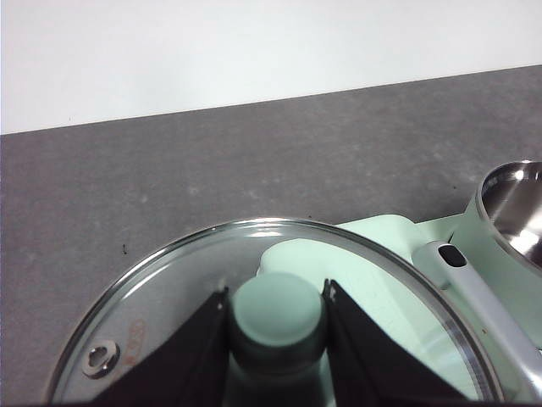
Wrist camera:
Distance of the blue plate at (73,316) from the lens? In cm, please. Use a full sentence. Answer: This photo doesn't show any blue plate.
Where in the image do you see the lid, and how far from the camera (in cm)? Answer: (271,318), 10.5 cm
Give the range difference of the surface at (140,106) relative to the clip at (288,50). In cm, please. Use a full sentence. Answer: No clip in view, so I can't say.
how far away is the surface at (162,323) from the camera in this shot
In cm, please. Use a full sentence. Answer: The surface at (162,323) sits 16.2 cm from the camera.
